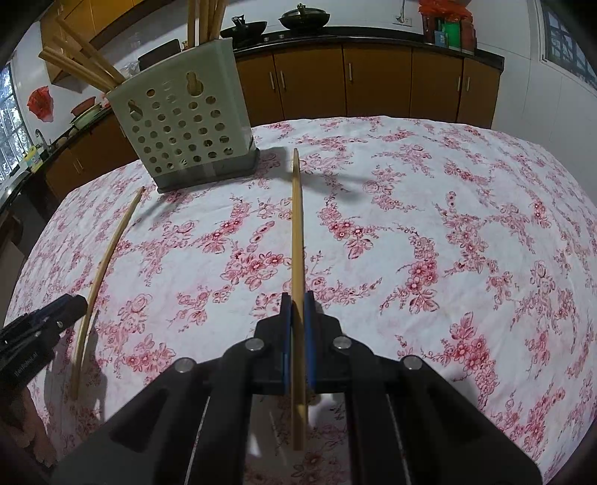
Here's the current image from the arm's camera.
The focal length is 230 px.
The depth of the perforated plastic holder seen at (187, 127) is 18.3cm.
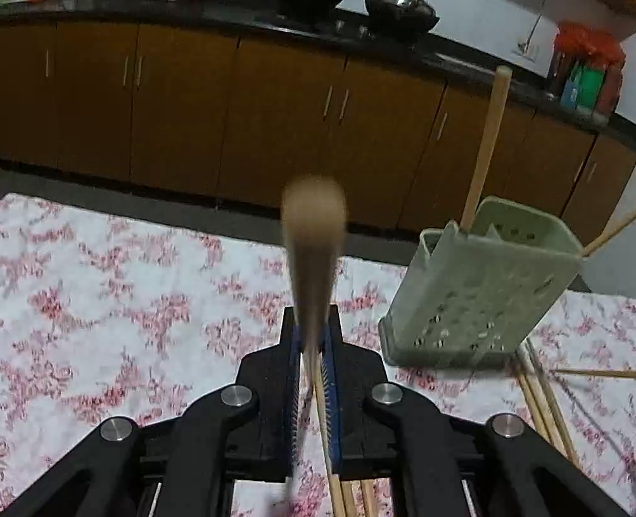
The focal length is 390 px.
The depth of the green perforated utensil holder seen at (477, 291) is 27.3cm.
